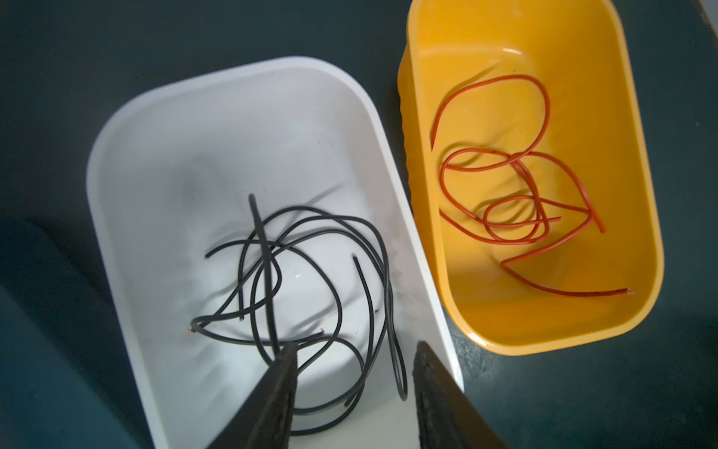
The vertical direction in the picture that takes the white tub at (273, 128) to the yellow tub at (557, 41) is up.
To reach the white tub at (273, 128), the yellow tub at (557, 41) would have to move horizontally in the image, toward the left.
